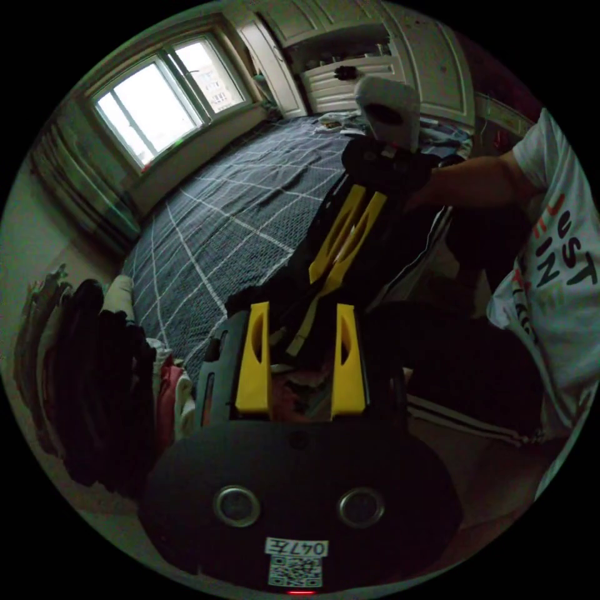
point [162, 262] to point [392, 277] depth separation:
16.1 inches.
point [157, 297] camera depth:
24.0 inches.
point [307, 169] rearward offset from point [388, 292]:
14.4 inches.
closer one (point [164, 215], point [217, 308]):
Point [217, 308].
